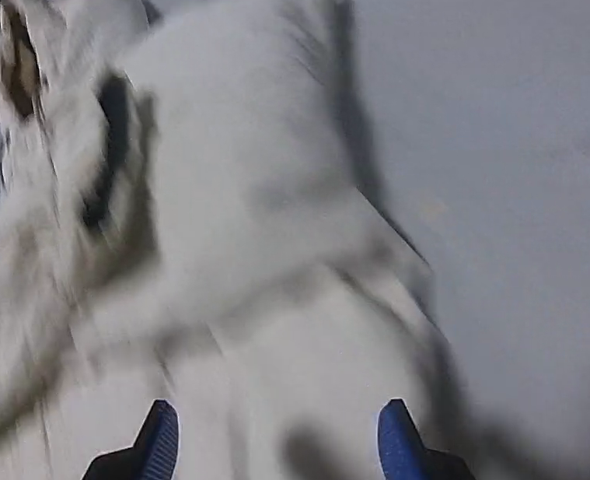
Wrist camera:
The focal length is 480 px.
Guess how far pixel [243, 320] is from the lens. (in centimeters) Answer in JSON.
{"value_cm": 20.6}
Distance of pixel [521, 226] relative to pixel [378, 295]? (in centimeters) Answer in JSON.
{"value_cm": 7.2}
Estimate depth: pixel [521, 226]. (in centimeters) Answer in JSON.
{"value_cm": 18.8}
